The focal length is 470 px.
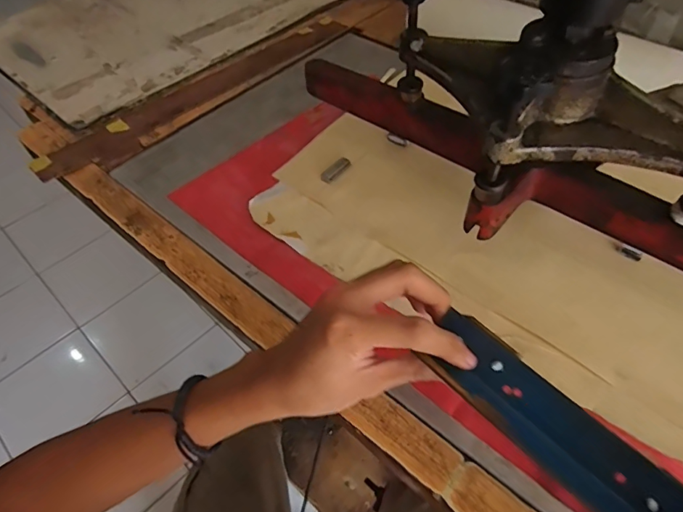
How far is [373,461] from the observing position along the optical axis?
43.38 inches

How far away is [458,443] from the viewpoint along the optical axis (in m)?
0.323

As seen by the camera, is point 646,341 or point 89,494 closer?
point 89,494

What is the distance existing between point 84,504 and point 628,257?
475 mm

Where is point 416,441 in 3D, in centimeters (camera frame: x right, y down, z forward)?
(5.3, 13.0, 32.3)

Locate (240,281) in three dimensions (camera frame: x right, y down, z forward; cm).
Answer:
(-9.1, 2.3, 42.4)

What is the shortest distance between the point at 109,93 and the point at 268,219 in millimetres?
327

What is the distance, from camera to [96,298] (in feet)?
4.928

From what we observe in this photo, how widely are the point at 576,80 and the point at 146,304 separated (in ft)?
4.758

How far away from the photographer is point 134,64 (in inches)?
25.73

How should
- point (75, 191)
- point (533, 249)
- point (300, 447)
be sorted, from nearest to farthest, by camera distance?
point (533, 249) → point (75, 191) → point (300, 447)

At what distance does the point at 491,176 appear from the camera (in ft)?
1.081

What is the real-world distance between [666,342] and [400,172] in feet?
0.920

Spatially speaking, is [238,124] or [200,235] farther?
[238,124]

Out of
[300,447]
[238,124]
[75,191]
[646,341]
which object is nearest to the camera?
[646,341]

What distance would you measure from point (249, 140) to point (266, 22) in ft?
0.950

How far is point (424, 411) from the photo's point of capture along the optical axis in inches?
13.20

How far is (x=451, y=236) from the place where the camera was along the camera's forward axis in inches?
17.06

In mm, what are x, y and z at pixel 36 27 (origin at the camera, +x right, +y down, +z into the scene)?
(-476, -357, 747)

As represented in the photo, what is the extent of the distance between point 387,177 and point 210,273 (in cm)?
20.2

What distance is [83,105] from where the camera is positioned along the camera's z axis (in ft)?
1.942

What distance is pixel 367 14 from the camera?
728mm

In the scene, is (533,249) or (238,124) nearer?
(533,249)
